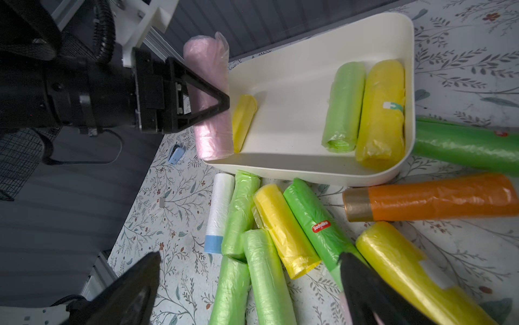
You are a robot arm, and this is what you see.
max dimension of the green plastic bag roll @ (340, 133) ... 14.8 cm
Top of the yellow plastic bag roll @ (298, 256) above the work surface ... 4.8 cm
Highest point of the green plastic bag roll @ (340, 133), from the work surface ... 5.2 cm
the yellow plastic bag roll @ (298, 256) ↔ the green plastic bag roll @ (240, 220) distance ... 11.2 cm
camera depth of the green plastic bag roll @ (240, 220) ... 31.9 cm
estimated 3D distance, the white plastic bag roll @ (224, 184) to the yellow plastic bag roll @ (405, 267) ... 29.1 cm
